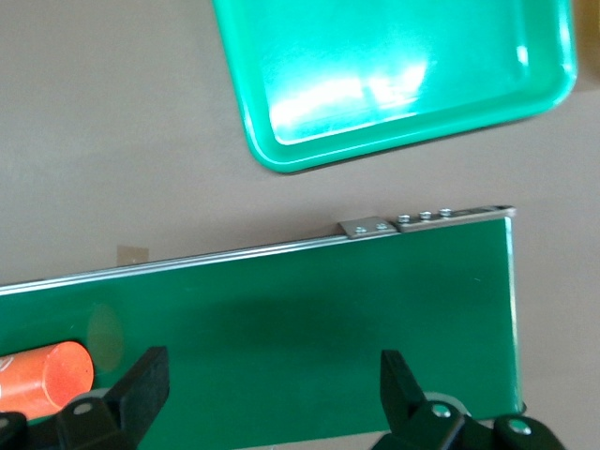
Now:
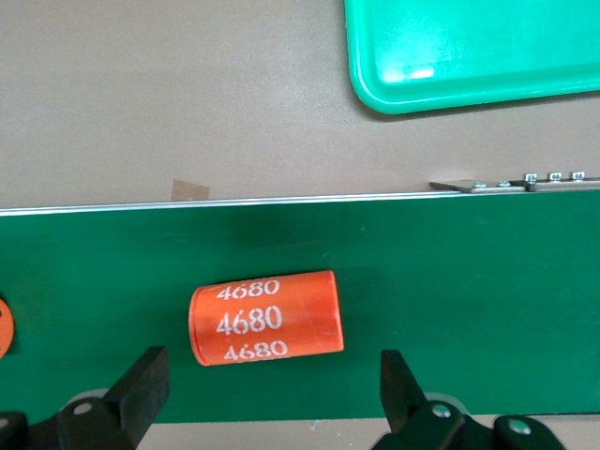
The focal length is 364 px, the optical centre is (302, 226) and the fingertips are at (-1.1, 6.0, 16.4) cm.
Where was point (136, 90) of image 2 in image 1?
[74, 173]
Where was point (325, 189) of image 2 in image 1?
[248, 240]
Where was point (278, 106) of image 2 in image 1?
[196, 173]
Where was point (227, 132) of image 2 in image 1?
[155, 200]
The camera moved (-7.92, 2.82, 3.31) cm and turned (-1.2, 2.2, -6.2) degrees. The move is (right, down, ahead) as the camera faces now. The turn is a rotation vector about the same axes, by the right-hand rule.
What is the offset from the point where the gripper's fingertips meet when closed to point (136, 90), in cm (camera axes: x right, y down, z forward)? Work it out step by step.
In image 1: (74, 173)
Lens distortion: small
Corrected for the turn = (74, 173) rotated by (1.2, -2.2, 6.2) degrees = (61, 138)
Shift in x = 61 - 136 = -75 px
Pixels from centre = 61 - 302 = -241 px
Depth = (focal length × move right - pixels from centre × move ahead) / shift = (364 × (-7.92) - (-241) × 3.31) / (-75) = (-2882.88 - (-797.71)) / (-75) = -2085.17 / (-75) = 27.8 cm
Right of the camera ≈ -12.8 cm
Down from the camera ≈ -10.5 cm
From the fingertips = (right, down, depth) - fingertips = (-12.8, -10.5, 27.8) - (-1.1, 6.0, 16.4) = (-11.7, -16.5, 11.4) cm
Between the fingers? no
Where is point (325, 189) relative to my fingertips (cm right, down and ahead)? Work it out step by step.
In image 1: (248, 240)
Lens distortion: small
Corrected for the turn = (248, 240) rotated by (1.2, -2.2, 6.2) degrees = (233, 226)
Shift in x = 233 - 325 = -92 px
Pixels from centre = 233 - 302 = -69 px
Depth = (focal length × move right - pixels from centre × move ahead) / shift = (364 × (-7.92) - (-69) × 3.31) / (-92) = (-2882.88 - (-228.39)) / (-92) = -2654.49 / (-92) = 28.9 cm
Right of the camera = (x - centre x) × depth / focal length = (325 - 302) × 28.9 / 364 = 1.8 cm
Down from the camera = (y - centre y) × depth / focal length = (189 - 226) × 28.9 / 364 = -2.9 cm
From the fingertips = (right, down, depth) - fingertips = (1.8, -2.9, 28.9) - (-1.1, 6.0, 16.4) = (2.9, -8.9, 12.5) cm
Between the fingers? no
